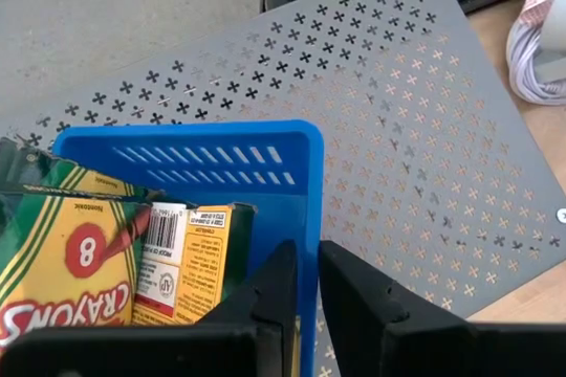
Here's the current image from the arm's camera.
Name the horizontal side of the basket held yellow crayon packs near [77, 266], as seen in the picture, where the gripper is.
right
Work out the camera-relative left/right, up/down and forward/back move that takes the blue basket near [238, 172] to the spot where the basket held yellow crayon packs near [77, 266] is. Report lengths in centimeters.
left 4.4 cm, down 3.1 cm, back 4.2 cm
